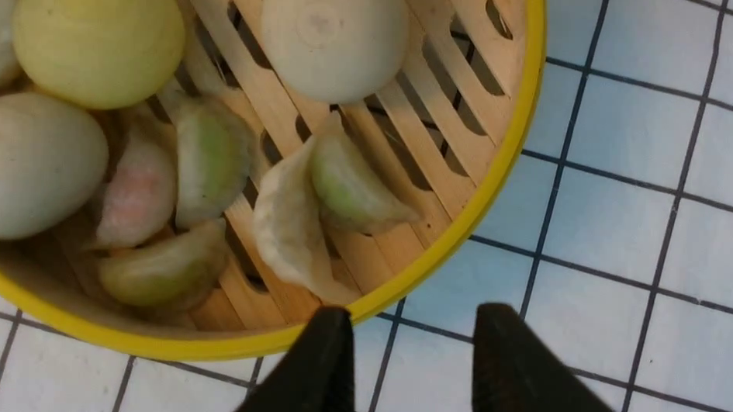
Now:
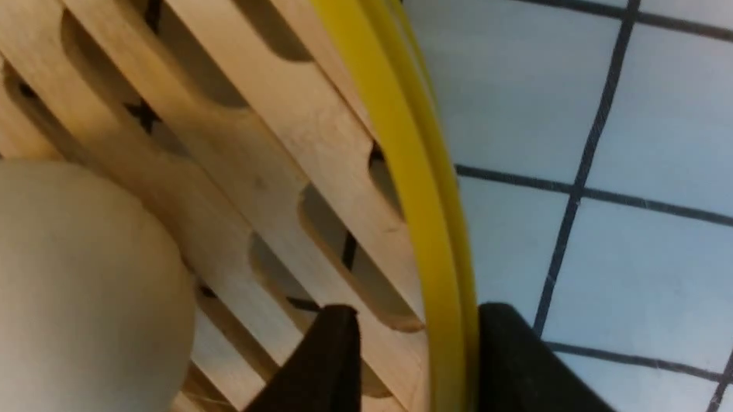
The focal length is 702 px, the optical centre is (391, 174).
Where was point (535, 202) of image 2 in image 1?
[562, 75]
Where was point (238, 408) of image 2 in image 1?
[404, 138]
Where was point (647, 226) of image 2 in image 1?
[625, 93]
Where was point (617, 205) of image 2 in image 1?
[608, 78]
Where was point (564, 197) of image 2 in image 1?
[579, 73]
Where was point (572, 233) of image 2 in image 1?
[583, 94]
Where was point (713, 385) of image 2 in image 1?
[671, 197]
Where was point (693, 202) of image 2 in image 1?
[650, 80]
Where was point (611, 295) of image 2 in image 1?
[607, 133]
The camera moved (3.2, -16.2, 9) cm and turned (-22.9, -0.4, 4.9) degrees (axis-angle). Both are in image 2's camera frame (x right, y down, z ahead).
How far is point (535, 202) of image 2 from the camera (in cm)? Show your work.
Same point in image 1: (562, 75)
Lens distortion: small
Without the rotation = (562, 75) rotated by (22.9, 0.4, -4.9) degrees = (571, -265)
Shift in y = -265 - 202 = -467 px
Pixels from centre = -265 - 174 = -439 px
Depth = (focal length * move down - pixels from centre * move ahead) / shift = (702 * (-16.2) - (-439) * 9) / (-467) = (-11372.4 - (-3951)) / (-467) = -7421.4 / (-467) = 15.9 cm
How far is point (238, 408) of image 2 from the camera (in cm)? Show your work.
Same point in image 1: (404, 138)
Lens distortion: small
Without the rotation = (404, 138) rotated by (22.9, 0.4, -4.9) degrees = (394, -167)
Shift in y = -167 - 408 = -575 px
Pixels from centre = -167 - 174 = -341 px
Depth = (focal length * move down - pixels from centre * move ahead) / shift = (702 * (-16.2) - (-341) * 9) / (-575) = (-11372.4 - (-3069)) / (-575) = -8303.4 / (-575) = 14.4 cm
